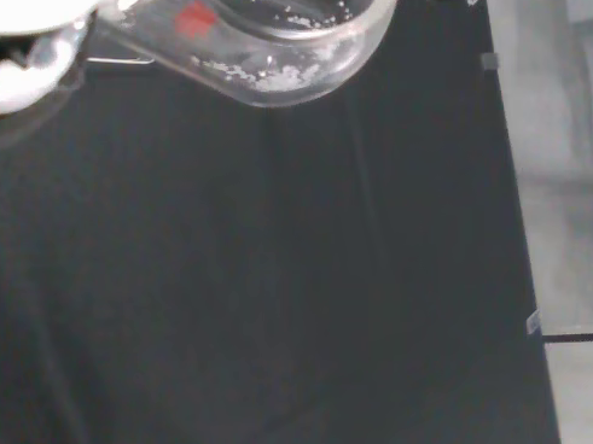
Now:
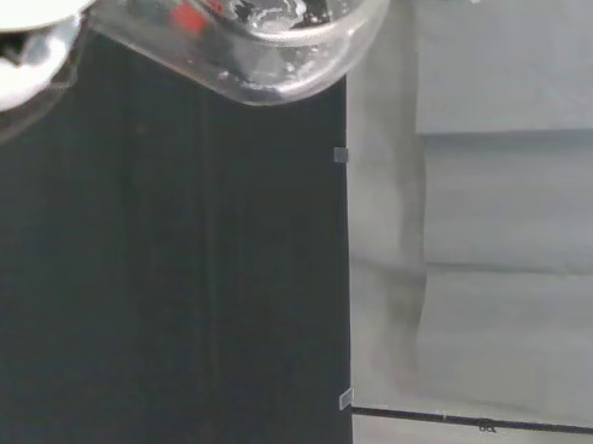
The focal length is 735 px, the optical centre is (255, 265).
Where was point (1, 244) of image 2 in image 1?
[160, 203]
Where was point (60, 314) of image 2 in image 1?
[226, 264]
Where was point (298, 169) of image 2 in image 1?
[446, 84]
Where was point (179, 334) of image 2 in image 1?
[345, 272]
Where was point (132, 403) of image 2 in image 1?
[309, 345]
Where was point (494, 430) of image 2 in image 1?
out of view
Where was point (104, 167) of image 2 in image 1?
[244, 112]
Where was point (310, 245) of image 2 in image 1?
[471, 163]
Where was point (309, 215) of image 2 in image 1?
[465, 131]
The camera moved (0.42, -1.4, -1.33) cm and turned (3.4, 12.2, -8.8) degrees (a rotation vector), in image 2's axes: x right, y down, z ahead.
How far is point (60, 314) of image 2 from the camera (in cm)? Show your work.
Same point in image 1: (226, 264)
Lens distortion: small
Without the rotation = (226, 264) rotated by (-3.4, -12.2, 8.8) degrees = (63, 291)
Disparity in y = 291 - 314 = -23 px
Pixels from centre = 291 - 265 = 26 px
Depth = (focal length · move down - pixels from centre · move ahead) / disparity = (735 · (-1.4) - 26 · (-1.33)) / (-23) = (-1029 - (-34.58)) / (-23) = -994.42 / (-23) = 43.2 cm
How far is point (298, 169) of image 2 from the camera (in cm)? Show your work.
Same point in image 1: (446, 84)
Lens distortion: small
Without the rotation = (446, 84) rotated by (-3.4, -12.2, 8.8) degrees = (305, 153)
Disparity in y = 153 - 169 = -16 px
Pixels from centre = 153 - 265 = -112 px
Depth = (focal length · move down - pixels from centre · move ahead) / disparity = (735 · (-1.4) - (-112) · (-1.33)) / (-16) = (-1029 - 148.96) / (-16) = -1177.96 / (-16) = 73.6 cm
